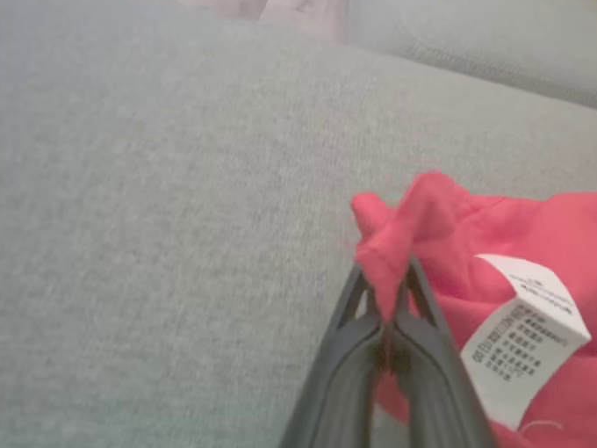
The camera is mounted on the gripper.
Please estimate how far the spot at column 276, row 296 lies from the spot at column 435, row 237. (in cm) 7.2 cm
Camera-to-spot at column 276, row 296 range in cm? 16.3 cm
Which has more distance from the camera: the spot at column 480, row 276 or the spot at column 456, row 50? The spot at column 456, row 50
